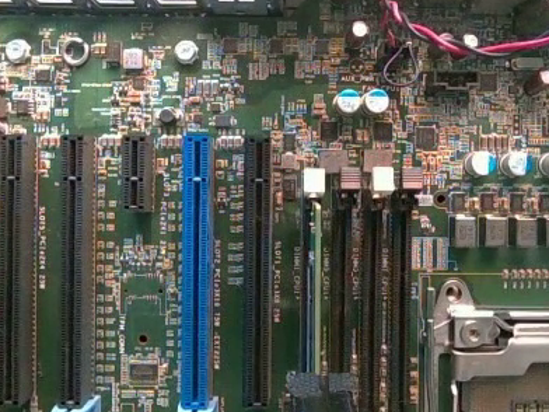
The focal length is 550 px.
1. i need the depth for point [472, 143]
Reply in plain English.
It's about 190 mm away.
2. i need the depth for point [280, 325]
Reply in plain English.
It's about 195 mm away.
3. i need the depth for point [479, 201]
Reply in plain English.
It's about 191 mm away.
4. i need the depth for point [444, 0]
Reply in plain English.
It's about 180 mm away.
5. i need the depth for point [297, 52]
Reply in plain English.
It's about 191 mm away.
6. i need the depth for point [121, 173]
Reply in plain English.
It's about 187 mm away.
7. If I'm looking through this camera, how far away is point [143, 217]? Reply in plain English.
Depth: 195 mm.
